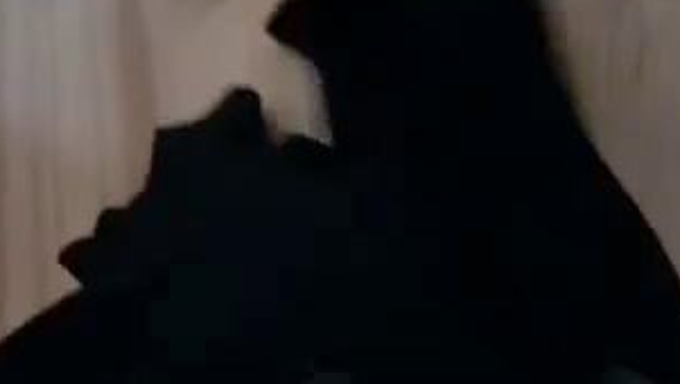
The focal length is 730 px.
Operator: What distance is the point at (x=254, y=204) from the camera at? Round it.
Robot: 16 inches
Operator: Say which is more distant from the camera: the point at (x=263, y=145) or the point at (x=66, y=220).
Robot: the point at (x=66, y=220)
Operator: Let me know the depth of the point at (x=631, y=156). Round it.
Robot: 13 inches
Operator: Depth-wise, the point at (x=186, y=30) or the point at (x=175, y=265): which comes first?
Robot: the point at (x=175, y=265)
Operator: Guess how far the point at (x=161, y=1) is from the lens. Round it.
Robot: 21 inches
Operator: Please estimate how far the point at (x=161, y=1) lies from the point at (x=254, y=204). Round it.
Robot: 8 inches
